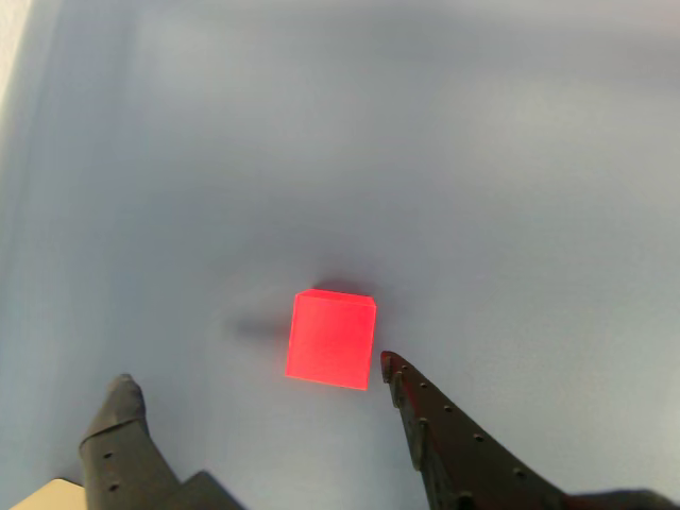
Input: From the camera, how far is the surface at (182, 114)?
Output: Close to 16.2 cm.
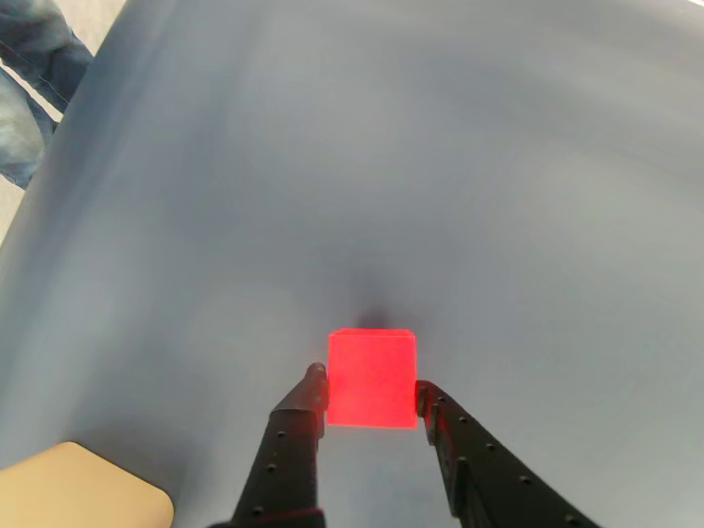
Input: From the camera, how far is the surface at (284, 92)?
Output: Close to 19.4 cm.
